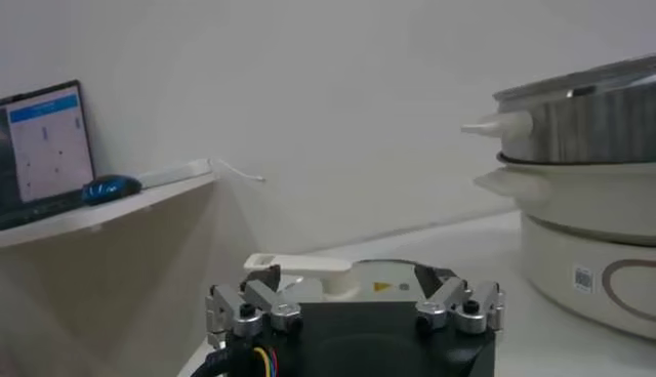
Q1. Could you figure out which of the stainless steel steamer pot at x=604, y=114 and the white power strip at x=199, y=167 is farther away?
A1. the white power strip

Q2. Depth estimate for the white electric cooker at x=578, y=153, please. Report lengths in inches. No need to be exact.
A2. 10 inches

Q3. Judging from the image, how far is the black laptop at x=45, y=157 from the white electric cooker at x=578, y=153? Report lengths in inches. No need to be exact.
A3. 35 inches

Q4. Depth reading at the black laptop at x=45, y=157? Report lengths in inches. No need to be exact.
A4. 27 inches

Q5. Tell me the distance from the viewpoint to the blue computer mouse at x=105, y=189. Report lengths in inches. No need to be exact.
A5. 18 inches

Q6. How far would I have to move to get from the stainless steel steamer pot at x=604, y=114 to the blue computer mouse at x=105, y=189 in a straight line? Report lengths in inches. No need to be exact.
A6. 22 inches

